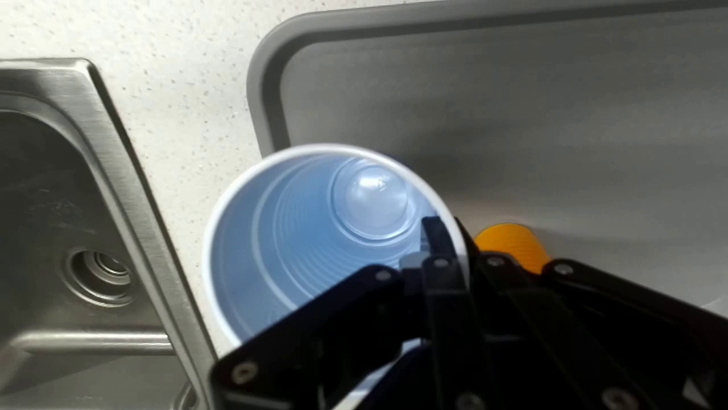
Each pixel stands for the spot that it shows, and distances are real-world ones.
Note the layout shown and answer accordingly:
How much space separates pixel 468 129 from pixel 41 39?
1.032ft

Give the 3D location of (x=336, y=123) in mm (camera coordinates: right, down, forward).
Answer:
(-23, -58, 314)

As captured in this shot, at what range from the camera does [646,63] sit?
278mm

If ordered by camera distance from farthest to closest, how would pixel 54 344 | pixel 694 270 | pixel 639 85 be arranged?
1. pixel 54 344
2. pixel 694 270
3. pixel 639 85

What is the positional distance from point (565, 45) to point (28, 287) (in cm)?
75.4

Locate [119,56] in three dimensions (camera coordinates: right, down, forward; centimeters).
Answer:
(-17.9, -10.4, 30.0)

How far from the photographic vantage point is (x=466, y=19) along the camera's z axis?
265mm

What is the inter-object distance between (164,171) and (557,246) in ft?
1.12

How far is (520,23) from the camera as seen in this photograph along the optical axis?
0.886 ft

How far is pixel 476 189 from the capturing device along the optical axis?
33.7 centimetres

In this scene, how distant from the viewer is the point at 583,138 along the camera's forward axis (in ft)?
1.01

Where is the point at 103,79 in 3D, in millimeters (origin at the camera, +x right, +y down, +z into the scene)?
(-197, -90, 310)

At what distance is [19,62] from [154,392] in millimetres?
456

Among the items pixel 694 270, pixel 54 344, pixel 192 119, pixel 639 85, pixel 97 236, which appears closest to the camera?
pixel 639 85

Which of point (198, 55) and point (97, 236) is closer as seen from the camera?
point (198, 55)

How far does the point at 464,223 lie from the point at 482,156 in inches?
2.50

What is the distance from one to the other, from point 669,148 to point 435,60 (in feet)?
0.61

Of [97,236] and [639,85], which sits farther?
[97,236]

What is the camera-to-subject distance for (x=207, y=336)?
0.45 metres

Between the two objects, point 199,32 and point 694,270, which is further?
point 694,270

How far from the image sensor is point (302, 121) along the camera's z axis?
1.033 feet

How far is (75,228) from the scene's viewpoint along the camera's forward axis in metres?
0.56

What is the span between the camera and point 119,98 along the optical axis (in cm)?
31.7
